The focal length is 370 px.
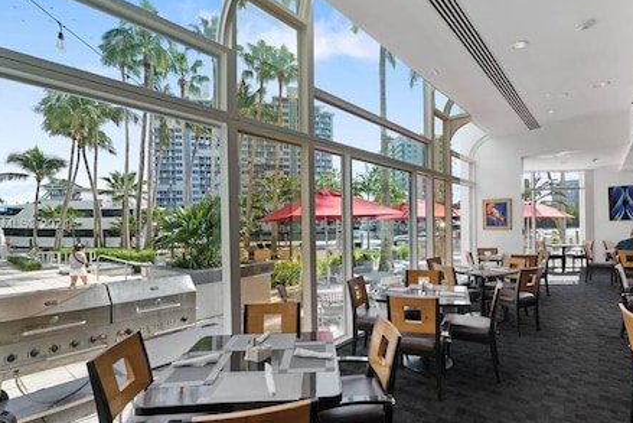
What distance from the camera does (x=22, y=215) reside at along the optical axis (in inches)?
99.3

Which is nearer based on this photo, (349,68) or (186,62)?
(186,62)

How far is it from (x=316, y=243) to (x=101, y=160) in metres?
2.34

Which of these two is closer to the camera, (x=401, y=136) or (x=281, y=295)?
(x=281, y=295)

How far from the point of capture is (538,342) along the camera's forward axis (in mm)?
4354

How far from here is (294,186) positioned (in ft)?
13.9

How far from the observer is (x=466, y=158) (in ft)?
29.8

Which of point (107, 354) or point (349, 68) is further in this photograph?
point (349, 68)

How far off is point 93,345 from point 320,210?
264cm

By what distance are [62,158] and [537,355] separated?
4.79 m

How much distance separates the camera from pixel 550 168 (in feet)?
35.0

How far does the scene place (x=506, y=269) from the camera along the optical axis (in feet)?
18.9

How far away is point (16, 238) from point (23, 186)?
331mm

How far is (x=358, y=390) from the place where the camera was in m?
2.29

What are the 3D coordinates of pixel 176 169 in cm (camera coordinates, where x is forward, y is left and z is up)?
(326, 116, 35)

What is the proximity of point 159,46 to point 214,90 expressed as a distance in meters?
0.54

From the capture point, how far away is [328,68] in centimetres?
462

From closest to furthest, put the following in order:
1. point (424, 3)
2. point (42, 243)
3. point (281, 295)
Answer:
point (42, 243)
point (424, 3)
point (281, 295)

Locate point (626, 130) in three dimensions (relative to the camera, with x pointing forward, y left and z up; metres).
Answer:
(7.28, -6.44, 1.67)

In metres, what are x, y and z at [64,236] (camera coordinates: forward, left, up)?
(2.69, 1.72, -0.17)

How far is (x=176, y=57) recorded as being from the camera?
3.17 m

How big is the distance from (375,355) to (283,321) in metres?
0.96

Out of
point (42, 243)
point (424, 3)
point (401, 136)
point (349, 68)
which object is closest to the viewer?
point (42, 243)
